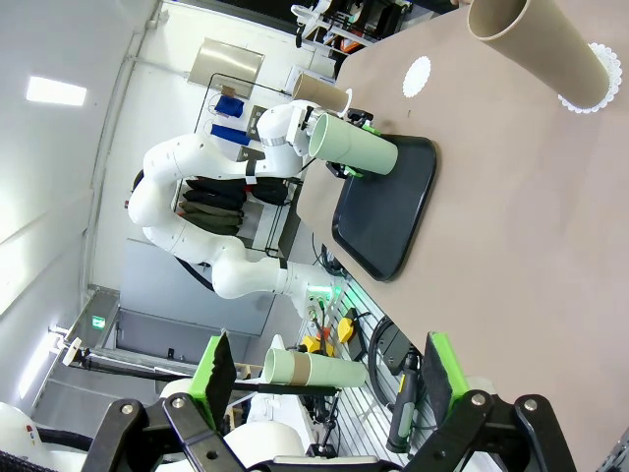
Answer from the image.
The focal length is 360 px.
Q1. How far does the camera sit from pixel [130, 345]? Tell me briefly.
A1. The camera sees pixel [130, 345] at a depth of 464.7 centimetres.

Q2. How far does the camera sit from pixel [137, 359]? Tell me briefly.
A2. The camera sees pixel [137, 359] at a depth of 435.4 centimetres.

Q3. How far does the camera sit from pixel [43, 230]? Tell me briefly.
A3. The camera sees pixel [43, 230] at a depth of 263.4 centimetres.

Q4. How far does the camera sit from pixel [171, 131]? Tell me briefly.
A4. The camera sees pixel [171, 131] at a depth of 408.4 centimetres.

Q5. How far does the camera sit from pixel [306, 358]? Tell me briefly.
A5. The camera sees pixel [306, 358] at a depth of 82.2 centimetres.

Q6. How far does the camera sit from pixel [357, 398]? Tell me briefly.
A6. The camera sees pixel [357, 398] at a depth of 87.5 centimetres.

